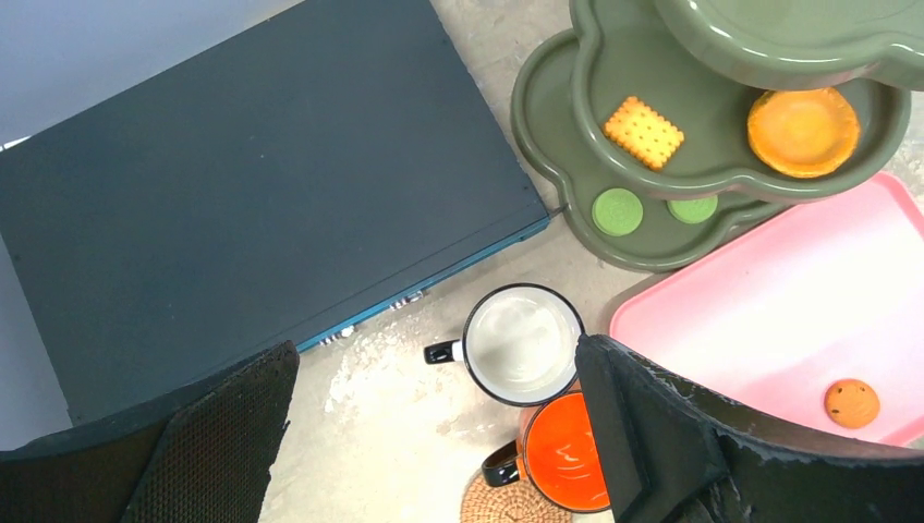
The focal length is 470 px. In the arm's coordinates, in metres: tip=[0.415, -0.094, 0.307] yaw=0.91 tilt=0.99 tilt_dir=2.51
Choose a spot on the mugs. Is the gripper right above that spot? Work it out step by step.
Mugs: pixel (437, 360)
Where the gripper would land: (470, 344)
Offset right in the picture ~ -0.025 m
Offset up in the picture ~ -0.012 m
Picture right, in the arm's axes = (cos(yaw), sin(yaw)) = (cos(0.91), sin(0.91)) = (0.614, 0.790)
Picture up, in the arm's axes = (-sin(yaw), cos(yaw)) = (-0.790, 0.614)
Move = offset right * picture right + offset up * picture up = -0.025 * (0.614, 0.790) + (-0.012) * (-0.790, 0.614) = (-0.006, -0.027) m
Target = tip + move = (0.415, -0.094) + (-0.006, -0.027) = (0.409, -0.121) m
Distance to move = sqrt((-0.006)**2 + (-0.027)**2) = 0.028 m
Lined up (within 0.02 m)? 0.028 >= 0.02, so no
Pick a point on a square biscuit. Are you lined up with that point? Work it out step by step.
Square biscuit: pixel (644, 132)
Where the gripper would land: (470, 344)
Offset right in the picture ~ 0.116 m
Offset up in the picture ~ 0.136 m
Picture right, in the arm's axes = (cos(yaw), sin(yaw)) = (cos(0.91), sin(0.91)) = (0.614, 0.790)
Picture up, in the arm's axes = (-sin(yaw), cos(yaw)) = (-0.790, 0.614)
Move = offset right * picture right + offset up * picture up = 0.116 * (0.614, 0.790) + 0.136 * (-0.790, 0.614) = (-0.036, 0.175) m
Target = tip + move = (0.415, -0.094) + (-0.036, 0.175) = (0.379, 0.081) m
Distance to move = sqrt((-0.036)**2 + 0.175**2) = 0.179 m
Lined up (within 0.02 m)? 0.179 >= 0.02, so no
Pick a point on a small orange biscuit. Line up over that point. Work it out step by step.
Small orange biscuit: pixel (851, 401)
Where the gripper would land: (470, 344)
Offset right in the picture ~ 0.333 m
Offset up in the picture ~ -0.050 m
Picture right, in the arm's axes = (cos(yaw), sin(yaw)) = (cos(0.91), sin(0.91)) = (0.614, 0.790)
Picture up, in the arm's axes = (-sin(yaw), cos(yaw)) = (-0.790, 0.614)
Move = offset right * picture right + offset up * picture up = 0.333 * (0.614, 0.790) + (-0.050) * (-0.790, 0.614) = (0.244, 0.232) m
Target = tip + move = (0.415, -0.094) + (0.244, 0.232) = (0.659, 0.138) m
Distance to move = sqrt(0.244**2 + 0.232**2) = 0.337 m
Lined up to begin with (within 0.02 m)? 0.337 >= 0.02, so no
